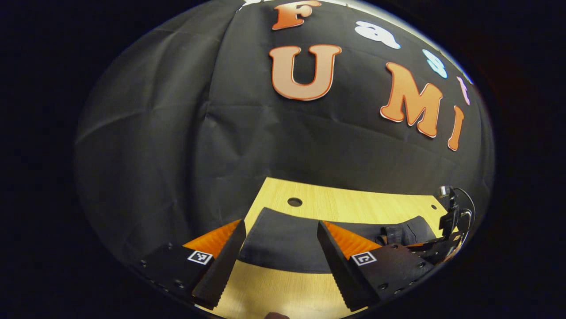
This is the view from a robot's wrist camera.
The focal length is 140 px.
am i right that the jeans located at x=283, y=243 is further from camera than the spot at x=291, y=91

No

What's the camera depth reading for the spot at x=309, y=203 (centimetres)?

54.6

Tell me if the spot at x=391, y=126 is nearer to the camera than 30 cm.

No

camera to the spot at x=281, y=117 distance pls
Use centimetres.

61.8

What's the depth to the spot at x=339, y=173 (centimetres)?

65.5

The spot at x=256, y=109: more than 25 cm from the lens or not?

Yes

